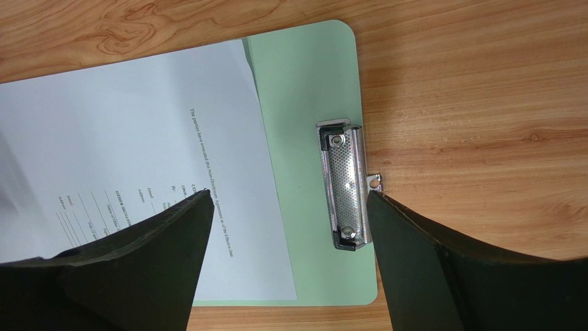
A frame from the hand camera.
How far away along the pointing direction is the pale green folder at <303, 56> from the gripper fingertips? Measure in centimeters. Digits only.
8.8
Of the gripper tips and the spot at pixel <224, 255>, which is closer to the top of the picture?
the gripper tips
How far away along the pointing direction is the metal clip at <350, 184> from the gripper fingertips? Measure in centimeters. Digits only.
4.0
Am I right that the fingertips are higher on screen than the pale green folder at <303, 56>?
no
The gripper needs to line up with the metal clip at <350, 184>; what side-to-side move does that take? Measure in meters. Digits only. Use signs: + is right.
+0.043
